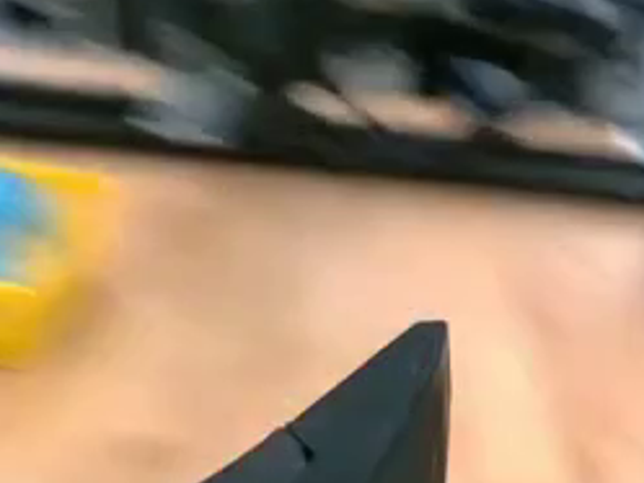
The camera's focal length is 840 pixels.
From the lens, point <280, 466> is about 7.1cm away.
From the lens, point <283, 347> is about 47.4cm away.
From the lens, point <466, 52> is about 88.4cm away.
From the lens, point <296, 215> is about 59.6cm away.
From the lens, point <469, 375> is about 46.6cm away.
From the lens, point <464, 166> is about 65.4cm away.
